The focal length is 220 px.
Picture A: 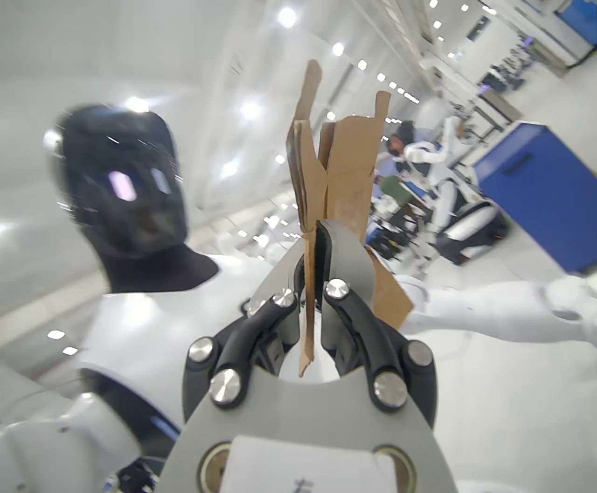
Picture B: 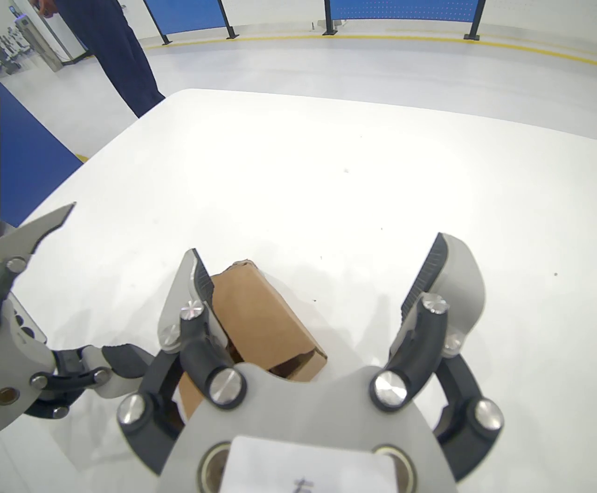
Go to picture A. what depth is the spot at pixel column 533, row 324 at 37.0 cm.
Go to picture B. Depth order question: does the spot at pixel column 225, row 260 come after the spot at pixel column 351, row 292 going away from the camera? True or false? True.
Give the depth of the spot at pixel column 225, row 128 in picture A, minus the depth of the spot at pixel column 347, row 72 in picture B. 283.3 cm.
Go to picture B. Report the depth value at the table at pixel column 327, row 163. 33.0 cm.
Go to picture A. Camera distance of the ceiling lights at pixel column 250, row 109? 479.8 cm.
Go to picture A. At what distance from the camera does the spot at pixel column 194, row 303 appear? 29.6 cm.
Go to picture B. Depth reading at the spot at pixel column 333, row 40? 235.9 cm.
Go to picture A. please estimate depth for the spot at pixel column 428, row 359 6.7 cm.
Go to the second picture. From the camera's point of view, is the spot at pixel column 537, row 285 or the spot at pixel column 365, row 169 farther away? The spot at pixel column 365, row 169.
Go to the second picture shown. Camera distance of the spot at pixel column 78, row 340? 23.1 cm.
